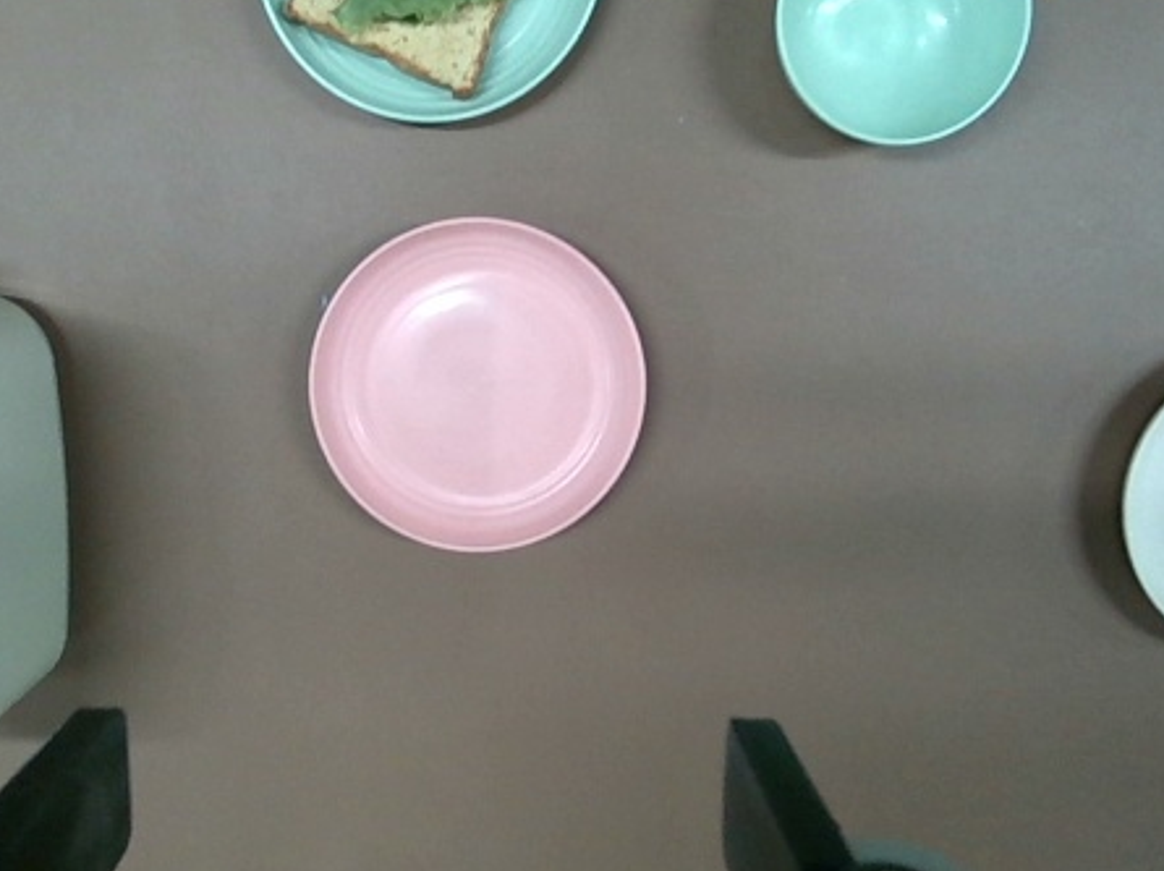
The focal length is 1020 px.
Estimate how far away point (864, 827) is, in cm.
65.5
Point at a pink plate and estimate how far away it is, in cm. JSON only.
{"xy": [474, 364], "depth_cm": 62.2}
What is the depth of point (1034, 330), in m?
0.609
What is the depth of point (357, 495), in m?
0.617
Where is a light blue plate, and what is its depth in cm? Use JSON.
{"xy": [550, 6], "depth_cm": 58.3}
